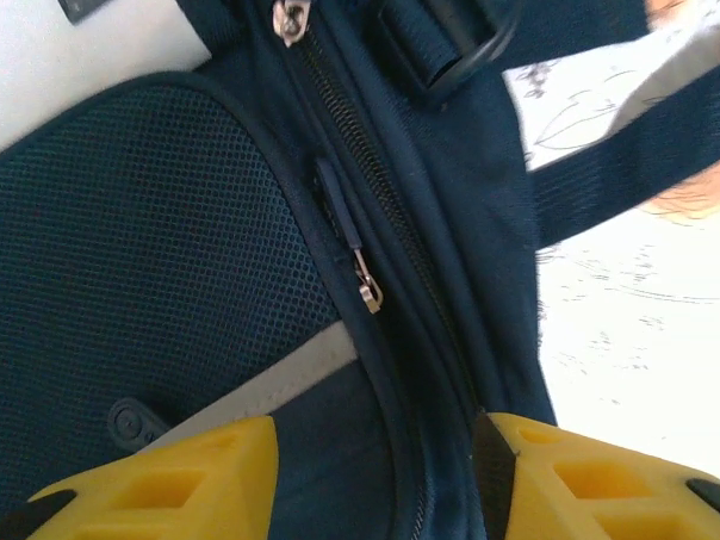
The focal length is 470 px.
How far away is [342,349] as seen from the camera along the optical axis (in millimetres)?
109

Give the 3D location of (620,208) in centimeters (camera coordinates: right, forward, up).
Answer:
(8.1, 14.1, 1.9)

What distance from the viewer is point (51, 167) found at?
5.17 inches

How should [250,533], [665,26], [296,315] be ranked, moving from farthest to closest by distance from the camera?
[665,26]
[296,315]
[250,533]

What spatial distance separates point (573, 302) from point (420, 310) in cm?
5.6

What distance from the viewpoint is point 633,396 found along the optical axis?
0.144m

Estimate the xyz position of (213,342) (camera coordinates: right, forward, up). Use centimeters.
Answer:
(-3.8, 12.3, -1.9)

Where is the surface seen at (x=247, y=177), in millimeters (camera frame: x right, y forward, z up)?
(-29, 119, 24)

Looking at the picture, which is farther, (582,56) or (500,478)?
(582,56)

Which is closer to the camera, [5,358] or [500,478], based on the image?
[500,478]

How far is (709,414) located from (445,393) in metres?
0.085

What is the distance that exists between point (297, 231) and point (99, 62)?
83 mm

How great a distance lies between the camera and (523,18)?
0.147 meters

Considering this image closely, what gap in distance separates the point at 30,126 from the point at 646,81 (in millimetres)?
189

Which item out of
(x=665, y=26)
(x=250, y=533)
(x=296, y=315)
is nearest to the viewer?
(x=250, y=533)

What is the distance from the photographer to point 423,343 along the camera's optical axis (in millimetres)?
125

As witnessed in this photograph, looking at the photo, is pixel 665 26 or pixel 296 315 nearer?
pixel 296 315

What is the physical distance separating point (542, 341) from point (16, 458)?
160 mm

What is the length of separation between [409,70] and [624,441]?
130mm

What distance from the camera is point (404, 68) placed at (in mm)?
122

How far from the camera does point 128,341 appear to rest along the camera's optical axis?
0.413 ft

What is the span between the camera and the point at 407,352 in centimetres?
12.7

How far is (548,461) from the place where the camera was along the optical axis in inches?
2.71
